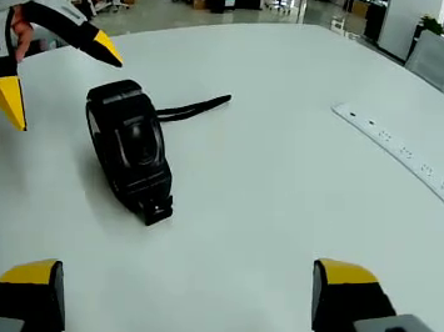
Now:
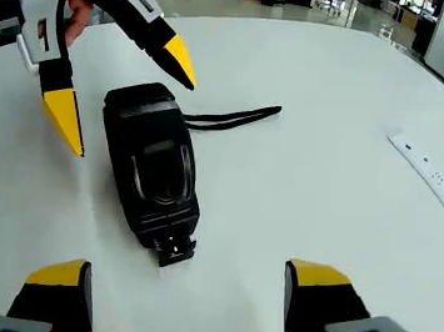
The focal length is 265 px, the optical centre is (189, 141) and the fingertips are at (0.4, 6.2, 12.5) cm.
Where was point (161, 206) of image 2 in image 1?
[141, 168]
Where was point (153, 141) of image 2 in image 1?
[129, 117]
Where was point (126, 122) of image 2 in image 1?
[108, 106]
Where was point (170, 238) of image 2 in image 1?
[151, 199]
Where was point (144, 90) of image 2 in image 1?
[118, 84]
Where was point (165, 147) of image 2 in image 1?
[139, 119]
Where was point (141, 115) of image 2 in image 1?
[119, 100]
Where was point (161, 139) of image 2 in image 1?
[135, 115]
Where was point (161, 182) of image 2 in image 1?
[139, 145]
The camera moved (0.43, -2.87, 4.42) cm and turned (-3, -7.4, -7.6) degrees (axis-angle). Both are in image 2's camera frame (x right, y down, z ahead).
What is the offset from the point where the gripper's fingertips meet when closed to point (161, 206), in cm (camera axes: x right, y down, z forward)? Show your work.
In image 1: (141, 168)
Lens distortion: small
Without the rotation = (141, 168) rotated by (3, 7.4, 7.6) degrees = (174, 150)
Disparity in y = 150 − 206 = -56 px
Pixels from centre = 150 − 141 = 9 px
Depth = (focal length × move down − pixels from centre × move ahead) / disparity = (265 × (-2.87) − 9 × 4.42) / (-56) = (-760.55 − 39.78) / (-56) = -800.33 / (-56) = 14.3 cm
Right of the camera = (x − centre x) × depth / focal length = (161 − 189) × 14.3 / 265 = -1.5 cm
Down from the camera = (y − centre y) × depth / focal length = (206 − 141) × 14.3 / 265 = 3.5 cm
From the fingertips = (right, down, depth) − fingertips = (-1.5, 3.5, 14.3) − (0.4, 6.2, 12.5) = (-1.9, -2.7, 1.8) cm
Between the fingers? no
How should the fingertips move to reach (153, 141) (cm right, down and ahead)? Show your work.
In image 1: (129, 117)
Lens distortion: small
Without the rotation = (129, 117) rotated by (3, 7.4, 7.6) degrees = (168, 98)
Disparity in y = 98 − 141 = -43 px
Pixels from centre = 98 − 141 = -43 px
Depth = (focal length × move down − pixels from centre × move ahead) / disparity = (265 × (-2.87) − (-43) × 4.42) / (-43) = (-760.55 − (-190.06)) / (-43) = -570.49 / (-43) = 13.3 cm
Right of the camera = (x − centre x) × depth / focal length = (153 − 189) × 13.3 / 265 = -1.8 cm
Down from the camera = (y − centre y) × depth / focal length = (141 − 141) × 13.3 / 265 = 0.0 cm
From the fingertips = (right, down, depth) − fingertips = (-1.8, 0.0, 13.3) − (0.4, 6.2, 12.5) = (-2.2, -6.2, 0.8) cm
Between the fingers? no
